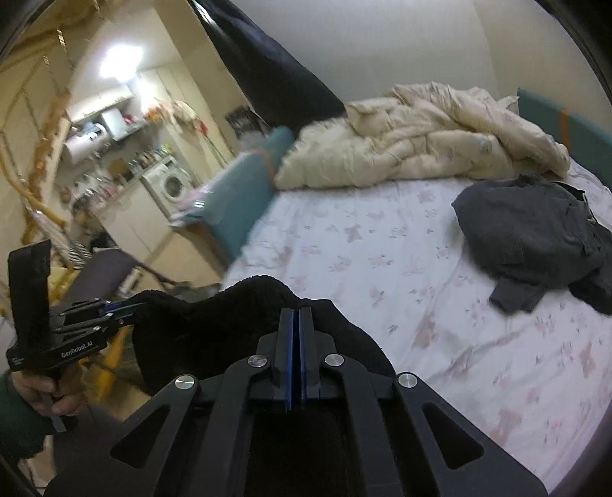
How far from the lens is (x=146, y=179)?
2.261 meters

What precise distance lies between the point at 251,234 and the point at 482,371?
69.1 cm

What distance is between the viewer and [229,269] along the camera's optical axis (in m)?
0.652

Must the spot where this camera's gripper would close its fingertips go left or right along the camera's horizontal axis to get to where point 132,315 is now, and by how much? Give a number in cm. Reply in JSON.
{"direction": "left", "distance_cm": 15.5}

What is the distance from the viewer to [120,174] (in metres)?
2.234

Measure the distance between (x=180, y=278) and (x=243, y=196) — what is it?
1.435m

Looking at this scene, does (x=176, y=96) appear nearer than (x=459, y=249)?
No

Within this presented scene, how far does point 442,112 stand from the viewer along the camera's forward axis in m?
0.603

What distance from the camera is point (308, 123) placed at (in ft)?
3.615

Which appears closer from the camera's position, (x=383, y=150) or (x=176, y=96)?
(x=383, y=150)

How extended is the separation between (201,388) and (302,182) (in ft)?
2.794

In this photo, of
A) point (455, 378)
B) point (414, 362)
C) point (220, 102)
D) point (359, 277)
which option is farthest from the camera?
point (220, 102)

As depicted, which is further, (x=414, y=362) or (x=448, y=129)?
(x=448, y=129)

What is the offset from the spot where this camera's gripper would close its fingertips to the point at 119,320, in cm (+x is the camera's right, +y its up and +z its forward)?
(-16.0, -2.2, 3.4)

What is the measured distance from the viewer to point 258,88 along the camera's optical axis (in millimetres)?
1000

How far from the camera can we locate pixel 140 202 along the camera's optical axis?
2.193 m

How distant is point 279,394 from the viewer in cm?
6.6

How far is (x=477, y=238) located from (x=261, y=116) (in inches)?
48.89

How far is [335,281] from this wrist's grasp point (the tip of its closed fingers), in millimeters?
390

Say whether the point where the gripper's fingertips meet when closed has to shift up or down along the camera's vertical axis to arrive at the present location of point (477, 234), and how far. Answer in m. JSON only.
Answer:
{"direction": "up", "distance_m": 0.078}

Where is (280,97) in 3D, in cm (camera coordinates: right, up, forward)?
(-8.4, 81.7, 101.9)

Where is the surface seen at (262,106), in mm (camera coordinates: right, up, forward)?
(-186, 817, 1098)

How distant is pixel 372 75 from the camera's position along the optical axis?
3.559ft

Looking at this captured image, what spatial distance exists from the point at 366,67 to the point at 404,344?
1512 mm

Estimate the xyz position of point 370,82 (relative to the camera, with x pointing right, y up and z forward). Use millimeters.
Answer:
(458, 1080, 1122)

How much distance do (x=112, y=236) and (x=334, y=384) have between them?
2.629m

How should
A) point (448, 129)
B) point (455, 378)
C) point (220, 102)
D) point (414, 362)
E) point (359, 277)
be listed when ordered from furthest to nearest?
point (220, 102), point (448, 129), point (359, 277), point (414, 362), point (455, 378)
